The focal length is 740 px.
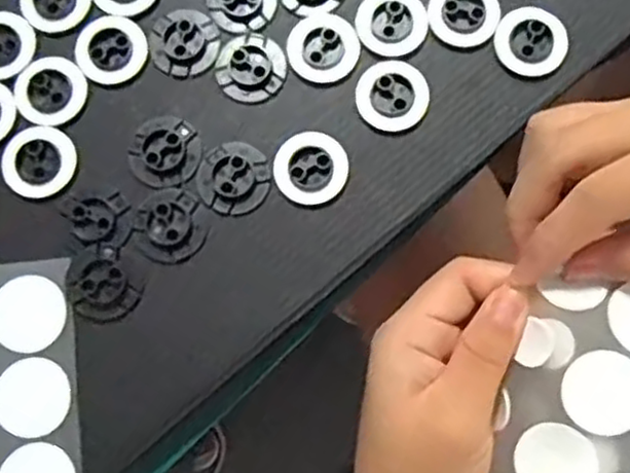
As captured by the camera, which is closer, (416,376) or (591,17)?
(416,376)

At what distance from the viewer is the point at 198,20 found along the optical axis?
0.979 feet

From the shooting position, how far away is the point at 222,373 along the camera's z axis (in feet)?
0.92

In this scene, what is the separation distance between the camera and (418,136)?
0.29m

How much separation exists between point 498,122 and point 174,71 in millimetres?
130

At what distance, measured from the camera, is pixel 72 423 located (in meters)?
0.28

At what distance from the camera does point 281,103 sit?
0.29 m

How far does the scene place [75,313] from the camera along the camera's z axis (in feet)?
0.92

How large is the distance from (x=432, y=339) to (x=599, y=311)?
2.34 inches

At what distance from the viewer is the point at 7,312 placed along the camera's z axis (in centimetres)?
28.2

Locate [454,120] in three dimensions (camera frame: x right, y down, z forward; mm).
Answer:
(55, -46, 290)

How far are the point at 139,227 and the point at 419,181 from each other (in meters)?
0.11

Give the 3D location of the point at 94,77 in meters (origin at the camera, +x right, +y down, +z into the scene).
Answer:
(-0.087, -0.063, 0.296)

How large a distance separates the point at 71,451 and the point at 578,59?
243mm

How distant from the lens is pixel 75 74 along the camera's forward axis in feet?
0.97

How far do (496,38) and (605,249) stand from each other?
0.10 metres

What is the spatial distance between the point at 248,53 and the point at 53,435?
6.34 inches

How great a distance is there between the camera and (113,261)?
281 millimetres

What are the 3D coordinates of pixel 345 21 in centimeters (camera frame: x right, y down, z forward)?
(1.2, -8.6, 29.6)

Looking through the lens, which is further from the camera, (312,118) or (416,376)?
(312,118)
